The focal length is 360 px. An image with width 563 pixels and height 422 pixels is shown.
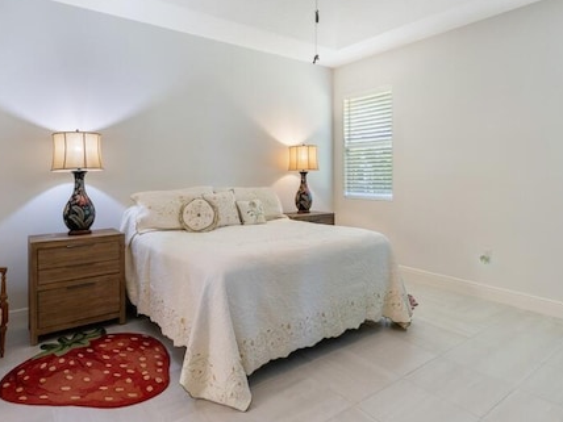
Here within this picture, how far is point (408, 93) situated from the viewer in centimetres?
419

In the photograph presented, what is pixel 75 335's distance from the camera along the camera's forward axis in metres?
2.66

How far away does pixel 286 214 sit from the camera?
4219 mm

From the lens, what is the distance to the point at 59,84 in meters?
2.94

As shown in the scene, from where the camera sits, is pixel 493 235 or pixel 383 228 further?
pixel 383 228

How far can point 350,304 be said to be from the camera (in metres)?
2.66

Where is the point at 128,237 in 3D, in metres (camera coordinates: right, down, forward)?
(-1.35, 0.22, 3.06)

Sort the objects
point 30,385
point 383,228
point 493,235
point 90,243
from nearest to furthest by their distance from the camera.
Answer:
1. point 30,385
2. point 90,243
3. point 493,235
4. point 383,228

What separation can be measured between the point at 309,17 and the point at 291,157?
1.57 metres

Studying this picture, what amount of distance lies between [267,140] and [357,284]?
2361mm

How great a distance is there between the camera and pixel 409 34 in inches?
152

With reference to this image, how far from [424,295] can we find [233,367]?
251cm

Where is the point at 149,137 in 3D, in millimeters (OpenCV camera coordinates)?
(-1333, -745, 3472)

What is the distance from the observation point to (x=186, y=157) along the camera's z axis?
374cm

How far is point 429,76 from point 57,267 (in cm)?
403

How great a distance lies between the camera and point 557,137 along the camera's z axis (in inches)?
125

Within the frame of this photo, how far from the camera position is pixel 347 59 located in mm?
4687

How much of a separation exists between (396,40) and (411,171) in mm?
1487

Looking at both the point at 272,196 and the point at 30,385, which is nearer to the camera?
the point at 30,385

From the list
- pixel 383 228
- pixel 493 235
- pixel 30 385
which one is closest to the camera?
pixel 30 385

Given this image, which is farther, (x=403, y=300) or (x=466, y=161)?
(x=466, y=161)

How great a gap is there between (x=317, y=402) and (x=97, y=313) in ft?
5.90

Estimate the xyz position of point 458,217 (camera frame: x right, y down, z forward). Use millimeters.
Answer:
(1817, 54, 3871)
